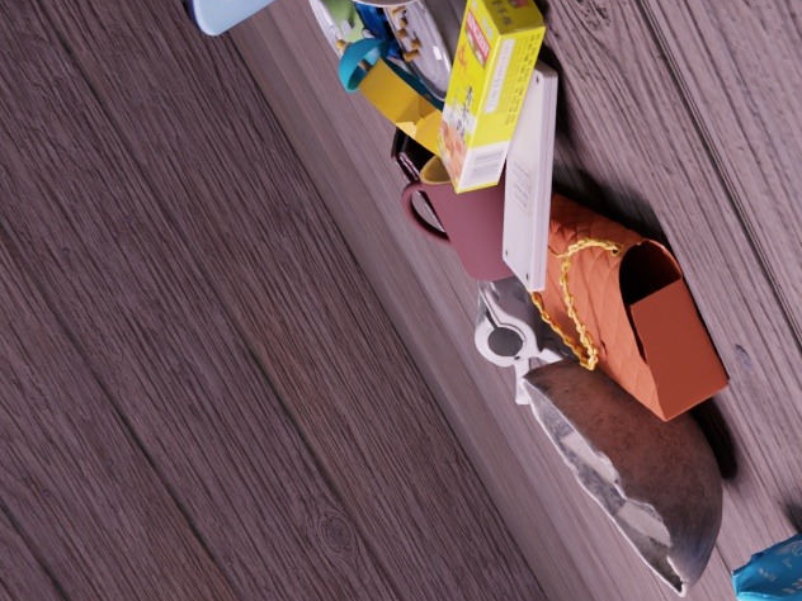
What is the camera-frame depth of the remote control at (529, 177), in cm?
68.8
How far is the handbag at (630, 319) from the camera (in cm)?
72.4
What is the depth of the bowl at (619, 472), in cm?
78.5
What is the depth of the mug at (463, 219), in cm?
83.4
